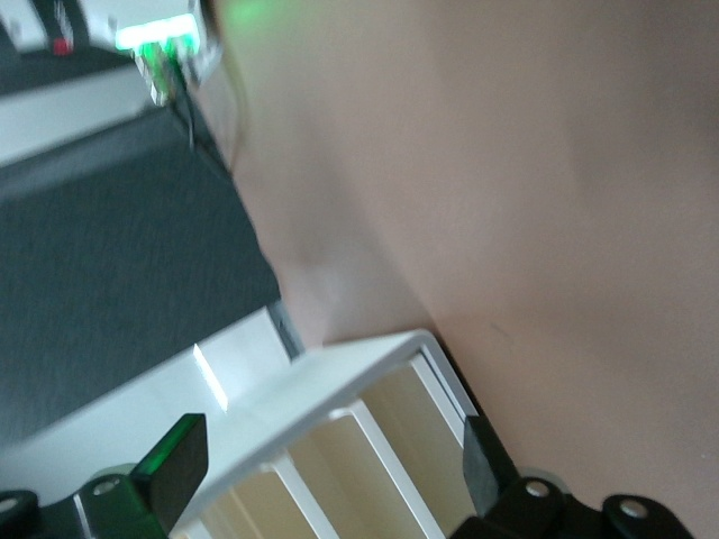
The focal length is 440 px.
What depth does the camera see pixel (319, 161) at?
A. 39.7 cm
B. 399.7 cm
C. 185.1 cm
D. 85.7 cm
A

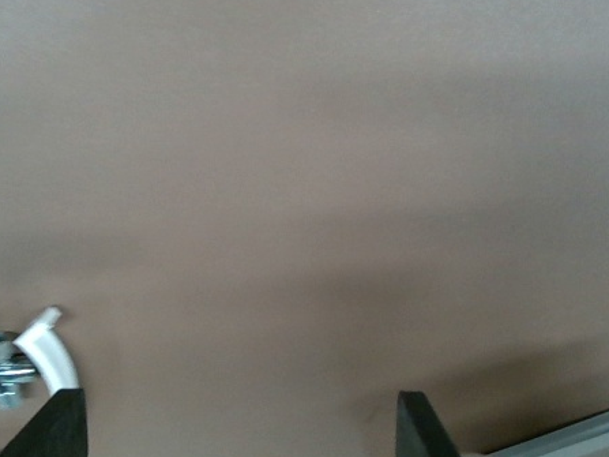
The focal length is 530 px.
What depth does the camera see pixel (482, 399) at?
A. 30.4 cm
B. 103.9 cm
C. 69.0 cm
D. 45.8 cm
D

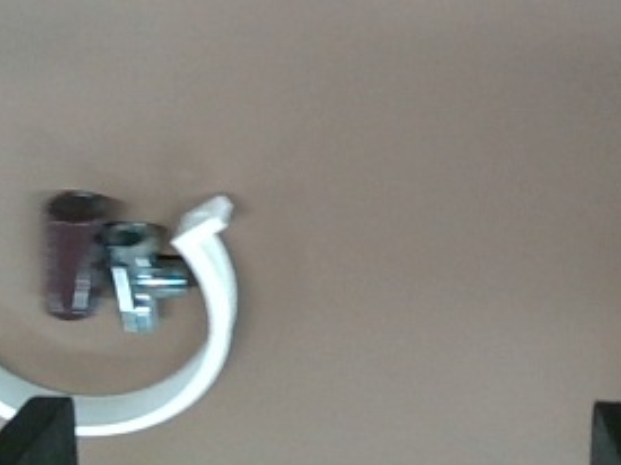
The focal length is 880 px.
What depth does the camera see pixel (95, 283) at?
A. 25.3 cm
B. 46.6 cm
B

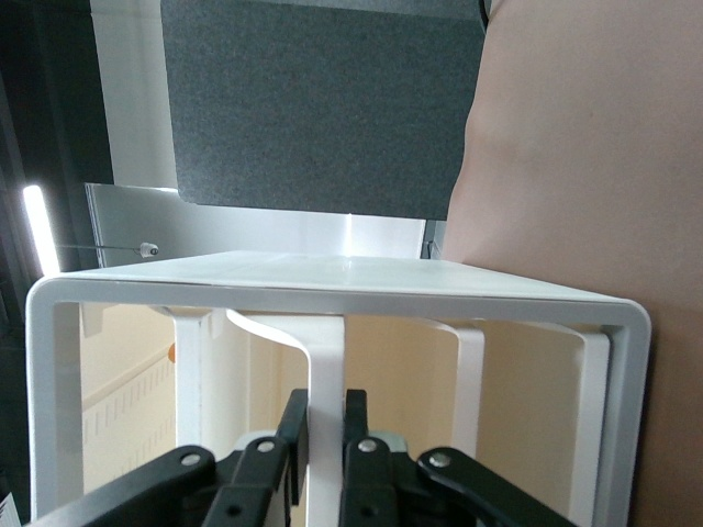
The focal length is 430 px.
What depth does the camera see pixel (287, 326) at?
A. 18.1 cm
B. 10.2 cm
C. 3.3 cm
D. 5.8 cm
A

